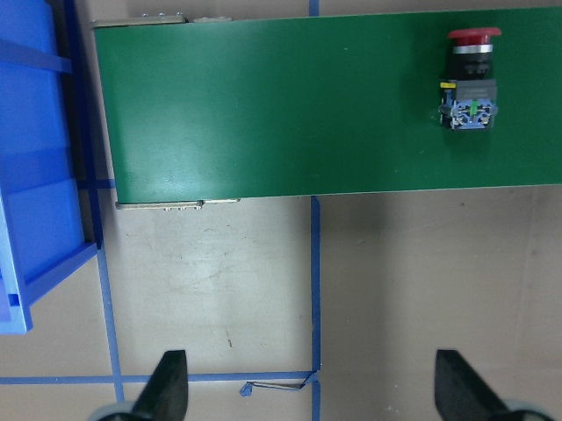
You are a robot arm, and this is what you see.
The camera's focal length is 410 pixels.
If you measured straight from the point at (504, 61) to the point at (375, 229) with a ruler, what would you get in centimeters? 20.3
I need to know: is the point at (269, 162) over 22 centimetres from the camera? Yes
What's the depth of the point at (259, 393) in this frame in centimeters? 50.4
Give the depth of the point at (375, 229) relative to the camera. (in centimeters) 45.7
